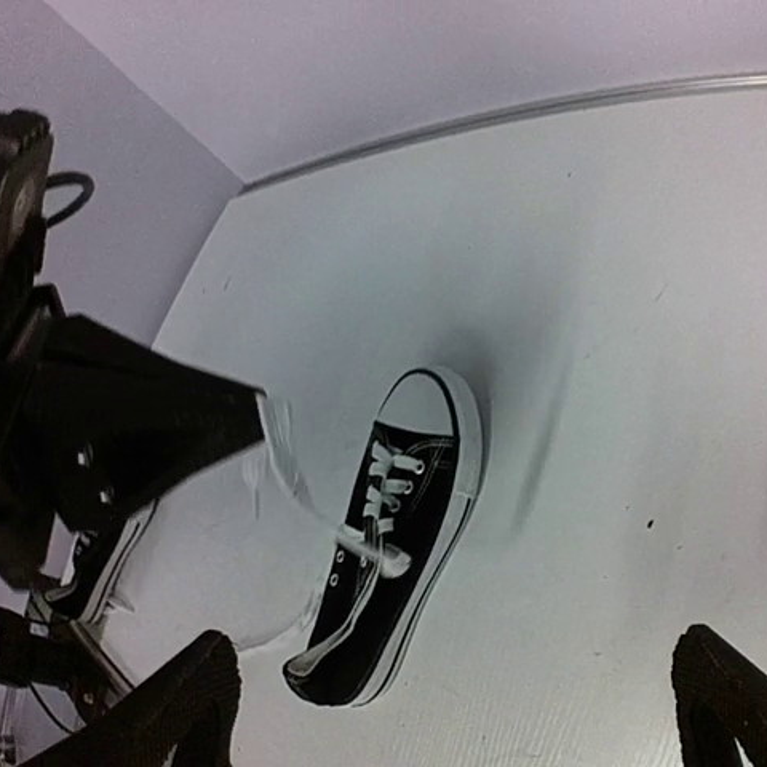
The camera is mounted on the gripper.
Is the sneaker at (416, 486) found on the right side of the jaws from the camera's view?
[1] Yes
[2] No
[2] No
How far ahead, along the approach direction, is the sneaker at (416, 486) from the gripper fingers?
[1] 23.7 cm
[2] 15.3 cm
[1] 23.7 cm
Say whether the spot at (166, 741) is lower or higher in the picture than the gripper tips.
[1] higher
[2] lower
[2] lower
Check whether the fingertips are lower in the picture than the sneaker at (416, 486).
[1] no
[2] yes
[2] yes
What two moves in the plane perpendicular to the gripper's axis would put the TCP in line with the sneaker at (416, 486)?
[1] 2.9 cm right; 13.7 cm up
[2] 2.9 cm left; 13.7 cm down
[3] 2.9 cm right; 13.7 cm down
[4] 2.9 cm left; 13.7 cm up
[2] 2.9 cm left; 13.7 cm down
